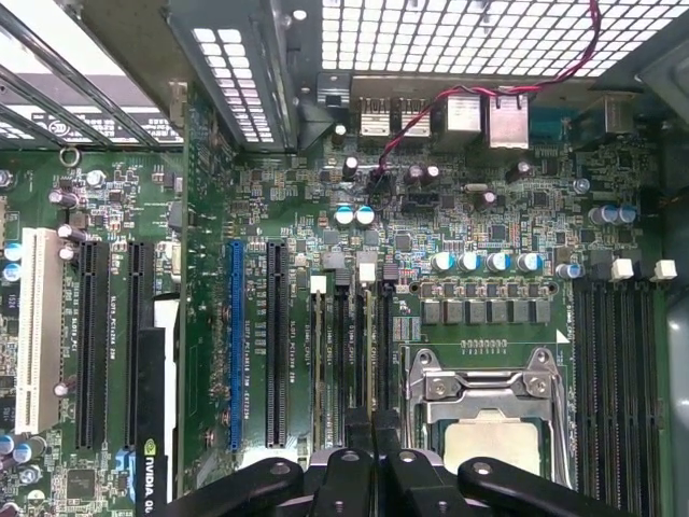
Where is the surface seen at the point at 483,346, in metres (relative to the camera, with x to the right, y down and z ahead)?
(0.066, 0.038, 0.199)

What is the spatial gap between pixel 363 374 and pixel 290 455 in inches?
1.90

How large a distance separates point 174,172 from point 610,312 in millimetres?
215

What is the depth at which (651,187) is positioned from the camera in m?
0.208

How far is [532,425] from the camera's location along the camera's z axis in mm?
190

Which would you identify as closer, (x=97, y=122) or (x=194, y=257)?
(x=194, y=257)

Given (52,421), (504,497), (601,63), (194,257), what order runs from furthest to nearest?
1. (52,421)
2. (601,63)
3. (194,257)
4. (504,497)

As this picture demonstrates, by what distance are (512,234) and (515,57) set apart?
0.080 meters

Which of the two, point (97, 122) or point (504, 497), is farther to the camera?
point (97, 122)

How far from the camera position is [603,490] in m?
0.196

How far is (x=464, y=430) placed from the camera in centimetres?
19.0

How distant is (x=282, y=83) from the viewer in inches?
5.35

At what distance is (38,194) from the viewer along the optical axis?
0.633 feet

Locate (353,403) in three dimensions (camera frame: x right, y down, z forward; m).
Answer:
(0.005, 0.062, 0.192)

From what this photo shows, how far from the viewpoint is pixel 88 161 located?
0.640 ft

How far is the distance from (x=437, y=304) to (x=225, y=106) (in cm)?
11.9

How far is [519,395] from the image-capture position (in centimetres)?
19.5

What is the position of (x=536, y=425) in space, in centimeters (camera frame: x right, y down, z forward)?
(8.9, 7.4, 19.4)

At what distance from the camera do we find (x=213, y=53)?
0.114 metres

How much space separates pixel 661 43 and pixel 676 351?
140mm

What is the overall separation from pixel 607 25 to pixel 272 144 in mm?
130

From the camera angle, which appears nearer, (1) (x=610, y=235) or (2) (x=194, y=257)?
(2) (x=194, y=257)

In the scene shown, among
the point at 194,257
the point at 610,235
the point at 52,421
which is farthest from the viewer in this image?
the point at 610,235
